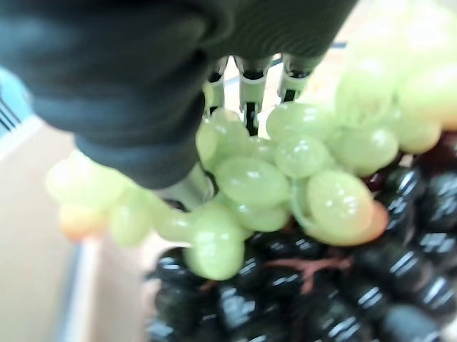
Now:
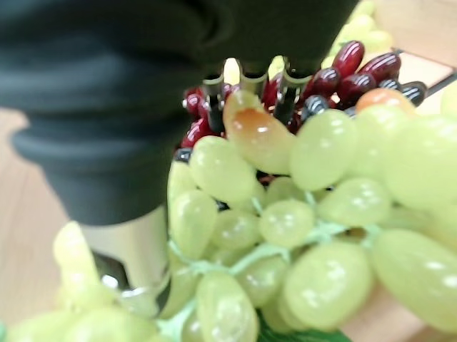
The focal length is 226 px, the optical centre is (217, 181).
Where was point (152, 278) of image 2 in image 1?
moved
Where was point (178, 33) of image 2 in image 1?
on the gripper
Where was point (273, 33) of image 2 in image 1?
on the gripper
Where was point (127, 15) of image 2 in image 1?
on the gripper
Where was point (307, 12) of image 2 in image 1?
on the gripper
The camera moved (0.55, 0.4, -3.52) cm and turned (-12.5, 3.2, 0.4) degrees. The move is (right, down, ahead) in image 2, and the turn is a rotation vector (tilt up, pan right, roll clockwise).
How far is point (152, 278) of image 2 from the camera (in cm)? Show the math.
Same point in image 1: it moved, so can't triangulate
Depth ≈ 7.6 cm
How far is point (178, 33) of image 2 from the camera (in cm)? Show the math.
Same point in image 1: it moves with the camera, so can't triangulate
Depth ≈ 4.7 cm
